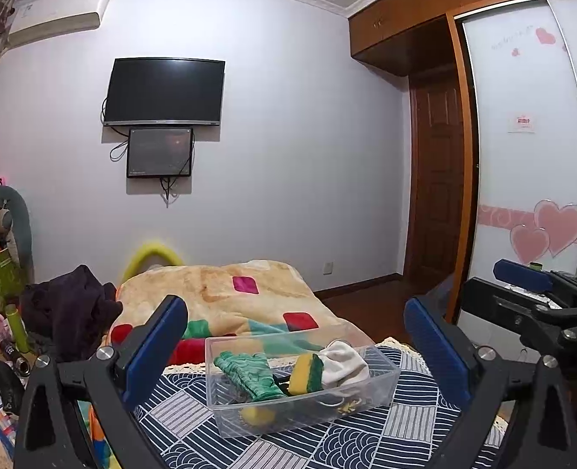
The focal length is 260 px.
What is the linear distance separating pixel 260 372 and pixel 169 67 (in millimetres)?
1637

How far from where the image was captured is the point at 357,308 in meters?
1.936

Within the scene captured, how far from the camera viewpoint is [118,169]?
4.217ft

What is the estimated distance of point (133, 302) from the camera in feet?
2.320

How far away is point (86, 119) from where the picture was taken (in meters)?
1.116

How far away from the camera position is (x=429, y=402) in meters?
0.302

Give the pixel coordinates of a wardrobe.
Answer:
(531, 139)

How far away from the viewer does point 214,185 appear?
157.6cm

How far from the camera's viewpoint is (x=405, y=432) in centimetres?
25.8

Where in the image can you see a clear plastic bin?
(228, 419)

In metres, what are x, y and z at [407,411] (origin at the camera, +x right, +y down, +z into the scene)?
(0.175, 0.268, 0.298)

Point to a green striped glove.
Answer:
(250, 374)

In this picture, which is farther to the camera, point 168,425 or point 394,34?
point 394,34

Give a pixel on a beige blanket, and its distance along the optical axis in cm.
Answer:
(228,289), 85.2 cm

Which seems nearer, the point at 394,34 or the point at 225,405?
the point at 225,405

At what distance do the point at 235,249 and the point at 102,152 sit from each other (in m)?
1.070

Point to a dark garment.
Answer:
(70, 302)

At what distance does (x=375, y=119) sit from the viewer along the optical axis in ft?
6.711

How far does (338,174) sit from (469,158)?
104.0 centimetres

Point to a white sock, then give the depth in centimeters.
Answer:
(346,364), 33.7 centimeters

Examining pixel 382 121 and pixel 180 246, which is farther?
pixel 382 121

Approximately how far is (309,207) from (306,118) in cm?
65.9

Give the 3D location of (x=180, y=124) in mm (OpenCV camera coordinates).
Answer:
(-646, -639, 1359)
